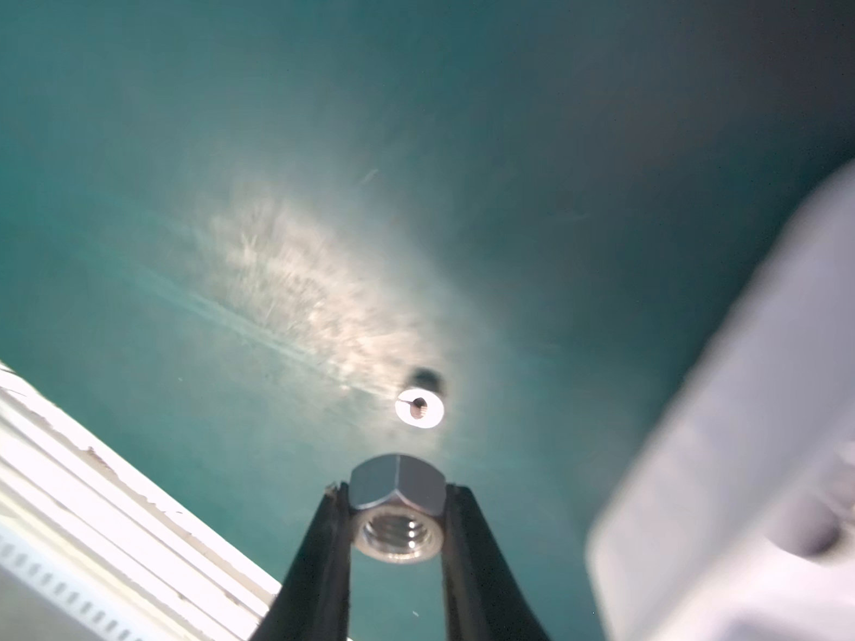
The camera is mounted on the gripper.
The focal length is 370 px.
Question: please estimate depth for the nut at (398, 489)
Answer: About 8.5 centimetres.

